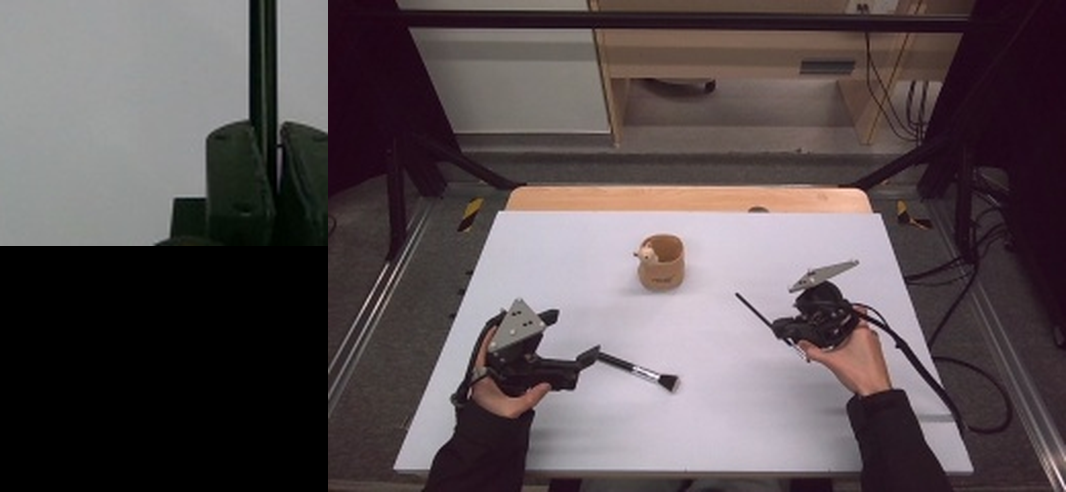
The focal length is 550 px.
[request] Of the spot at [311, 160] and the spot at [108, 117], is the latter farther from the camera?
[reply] Yep.
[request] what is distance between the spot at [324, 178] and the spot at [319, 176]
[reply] ~0.001 metres.
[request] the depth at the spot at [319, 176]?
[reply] ~0.084 metres.
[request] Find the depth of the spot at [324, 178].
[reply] ~0.083 metres.
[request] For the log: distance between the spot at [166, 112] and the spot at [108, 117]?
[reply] ~0.022 metres.
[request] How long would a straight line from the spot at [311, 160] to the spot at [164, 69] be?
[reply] ~0.127 metres.
